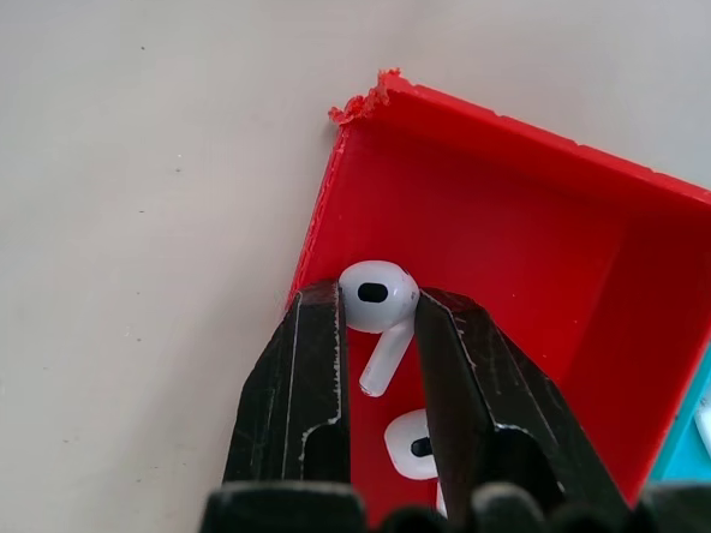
What is the depth value of the surface at 620,21? Use a full sentence.
The z-distance from the camera to the surface at 620,21 is 10.1 centimetres.

What is the Euclidean distance between the surface at 413,418 and the surface at 500,252? Use a full sentence.
The actual distance between the surface at 413,418 and the surface at 500,252 is close to 4.2 centimetres.

What distance is there between the surface at 431,402 and the surface at 15,437? Use a full sentence.
The real-world distance between the surface at 431,402 and the surface at 15,437 is approximately 9.2 centimetres.

I want to know how far the surface at 686,457 is from the camera. Use a full sentence.
The depth of the surface at 686,457 is 11.9 centimetres.

Depth-wise, which is further back, the surface at 500,252 or the surface at 434,455? Use a full sentence.
Comparing the surface at 500,252 with the surface at 434,455, the object at greater depth is the surface at 500,252.

The surface at 434,455 is how far from the surface at 620,21? Use a full sentence.
The distance separating the surface at 620,21 and the surface at 434,455 is roughly 9.7 centimetres.

